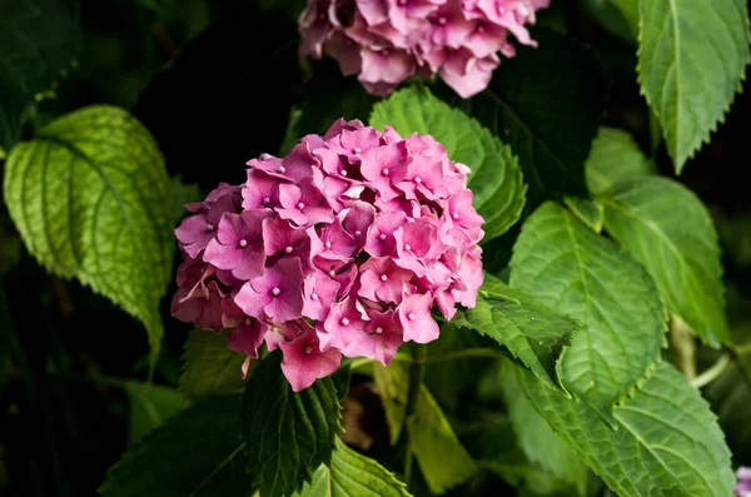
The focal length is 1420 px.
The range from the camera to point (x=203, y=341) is 66.2 cm.
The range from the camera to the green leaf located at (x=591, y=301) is 65.8 cm.
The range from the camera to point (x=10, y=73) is 71.5 cm.
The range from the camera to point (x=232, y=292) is 55.4 cm.
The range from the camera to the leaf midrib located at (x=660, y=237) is 76.3 cm.
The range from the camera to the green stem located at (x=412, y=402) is 69.0 cm.
